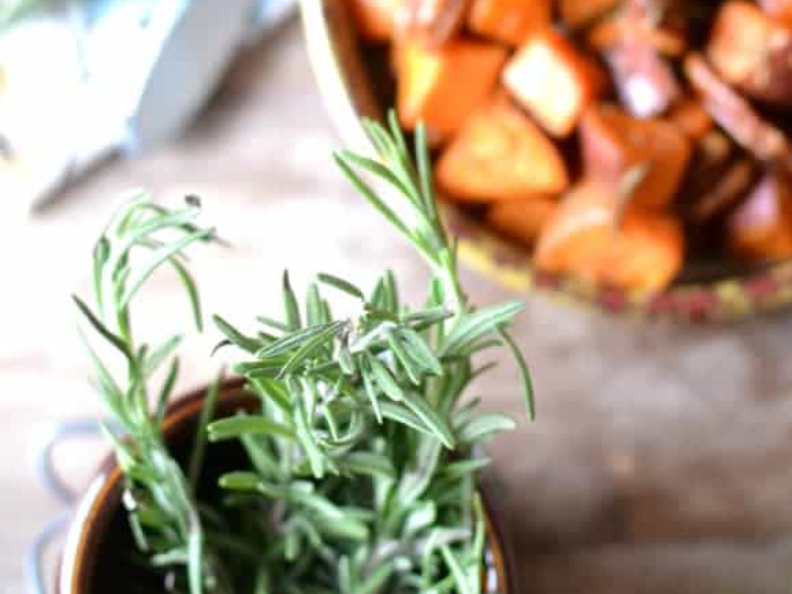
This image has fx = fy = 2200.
> Check whether the distance from the camera to the orange roasted vegetable seen at x=610, y=242 exceeds 100 centimetres.
no
> Check whether the distance from the camera to the spot at pixel x=14, y=270 exceeds 99 centimetres.
no
> Check whether the distance from the camera to the spot at pixel x=642, y=419 exceeds 40 centimetres.
yes
> Check whether the distance from the camera to the spot at pixel x=616, y=82 exceeds 30 centimetres.
yes
> Check whether the distance from the camera to the spot at pixel x=542, y=91 exceeds 83 centimetres.
no
> I need the actual distance from the spot at pixel x=642, y=419 to the orange roasted vegetable seen at x=610, y=242, not the on-screen one. Use centimetres.
I get 6.4 centimetres.
> Can you measure the spot at pixel x=616, y=82 to the spot at pixel x=542, y=91? Use centimetres.
I'd say 2.2 centimetres.
